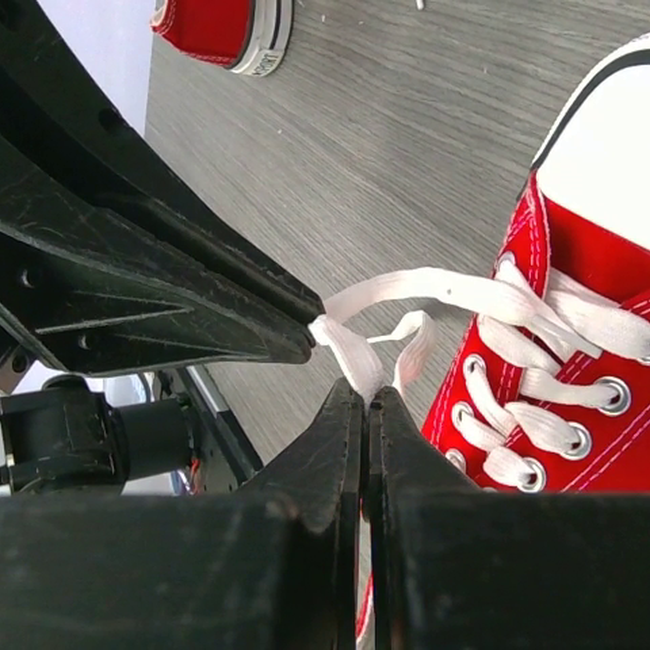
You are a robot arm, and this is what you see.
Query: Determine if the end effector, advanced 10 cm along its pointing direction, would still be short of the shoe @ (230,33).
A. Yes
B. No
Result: A
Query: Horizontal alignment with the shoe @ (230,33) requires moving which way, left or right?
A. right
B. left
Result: B
